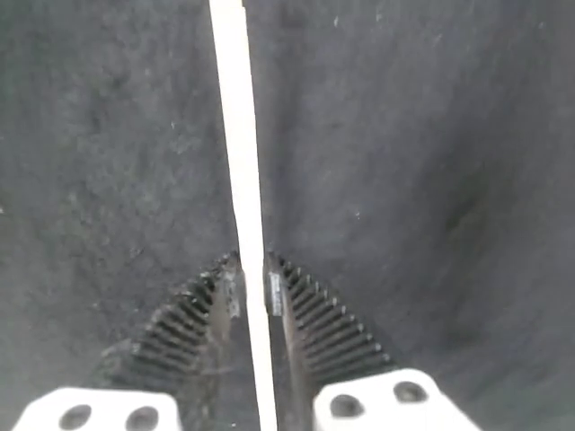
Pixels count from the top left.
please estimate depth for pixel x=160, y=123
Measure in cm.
11.6 cm

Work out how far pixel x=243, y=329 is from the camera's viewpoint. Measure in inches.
5.5 in

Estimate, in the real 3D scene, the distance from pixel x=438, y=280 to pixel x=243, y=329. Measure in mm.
72 mm

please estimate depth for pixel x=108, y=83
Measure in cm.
11.1 cm

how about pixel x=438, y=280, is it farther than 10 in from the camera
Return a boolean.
False

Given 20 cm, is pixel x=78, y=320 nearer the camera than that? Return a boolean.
True

